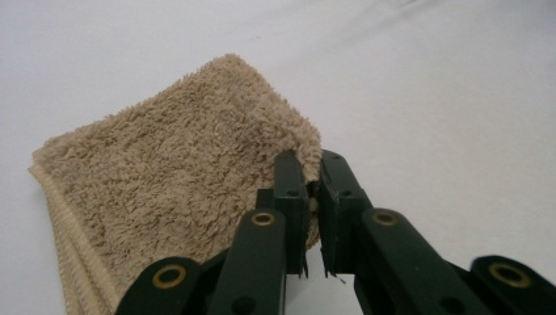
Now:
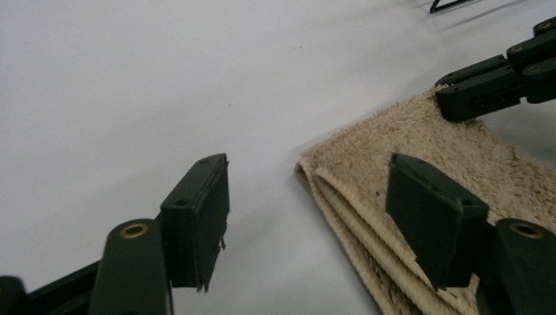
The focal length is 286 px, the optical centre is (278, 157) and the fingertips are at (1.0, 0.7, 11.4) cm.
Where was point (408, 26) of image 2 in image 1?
[373, 5]
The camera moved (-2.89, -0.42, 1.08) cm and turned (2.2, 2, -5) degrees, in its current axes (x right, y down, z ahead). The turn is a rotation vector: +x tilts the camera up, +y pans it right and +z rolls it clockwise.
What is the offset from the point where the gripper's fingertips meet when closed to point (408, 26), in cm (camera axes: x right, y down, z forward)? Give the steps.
In image 1: (373, 5)
Lens distortion: small
With the camera's turn undone = (373, 5) rotated by (-2.2, -2, 5) degrees = (372, 29)
Shift in x = 372 − 408 = -36 px
Pixels from centre = 372 − 278 = 94 px
Depth = (focal length × move right − pixels from centre × move ahead) ÷ shift = (286 × (-2.89) − 94 × 1.08) ÷ (-36) = (-826.54 − 101.52) ÷ (-36) = -928.06 ÷ (-36) = 25.8 cm
Right of the camera ≈ 11.9 cm
Down from the camera ≈ -11.9 cm
From the fingertips = (right, down, depth) − fingertips = (11.9, -11.9, 25.8) − (1.0, 0.7, 11.4) = (10.9, -12.6, 14.4) cm
Between the fingers? no
